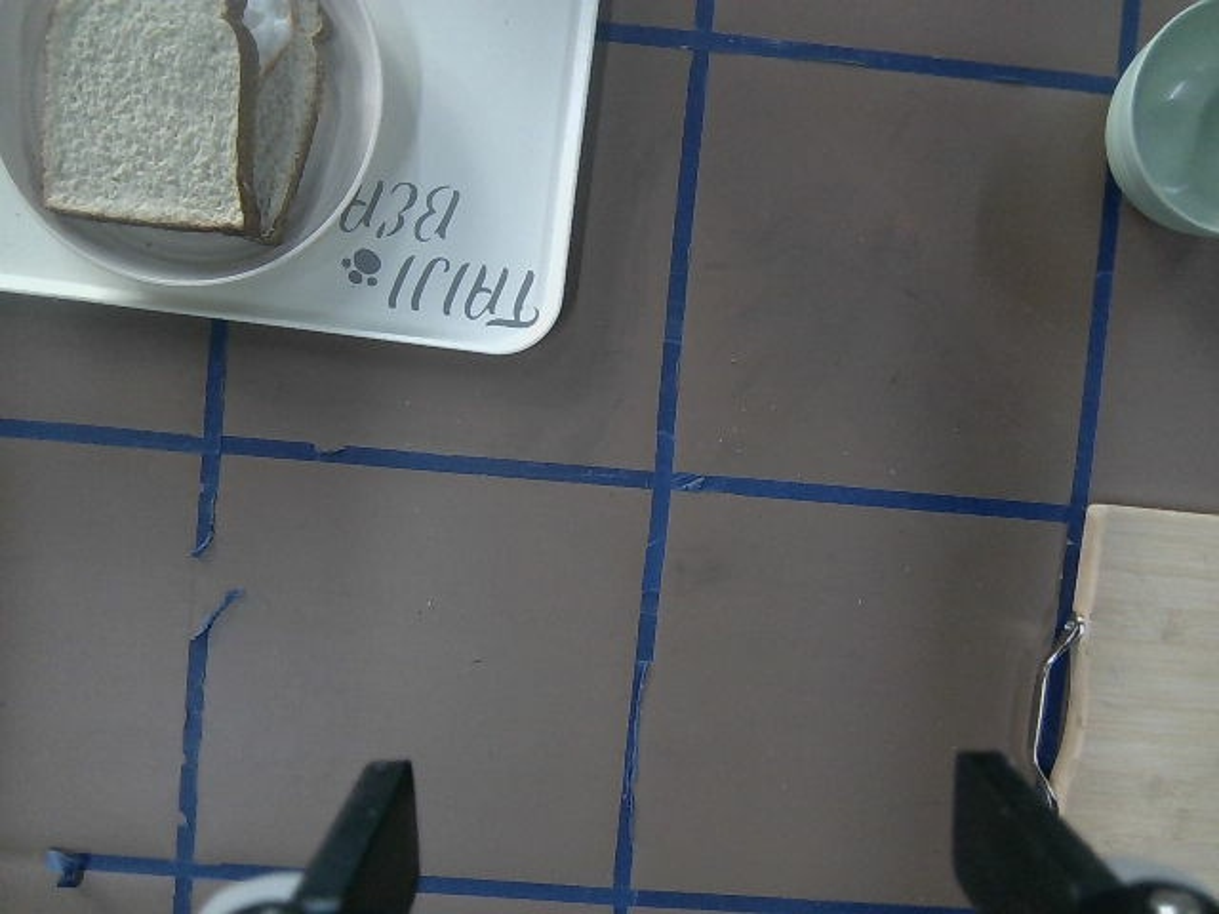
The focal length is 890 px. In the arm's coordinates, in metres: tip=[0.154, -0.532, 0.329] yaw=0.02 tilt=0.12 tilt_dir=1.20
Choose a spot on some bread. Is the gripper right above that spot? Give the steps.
Bread: pixel (149, 77)
Spot straight below the gripper: (610, 562)
Gap right in the picture ~ -0.222 m
Gap up in the picture ~ 0.248 m
Picture right, in the arm's axes = (cos(yaw), sin(yaw)) = (cos(0.02), sin(0.02)) = (1.000, 0.020)
Picture up, in the arm's axes = (-sin(yaw), cos(yaw)) = (-0.020, 1.000)
Move = gap right * picture right + gap up * picture up = -0.222 * (1.000, 0.020) + 0.248 * (-0.020, 1.000) = (-0.227, 0.244) m
Goal = tip + move = (0.154, -0.532) + (-0.227, 0.244) = (-0.073, -0.288) m
Length of the move = sqrt((-0.227)**2 + 0.244**2) = 0.333 m
Lined up (within 0.02 m)? 0.333 >= 0.02, so no
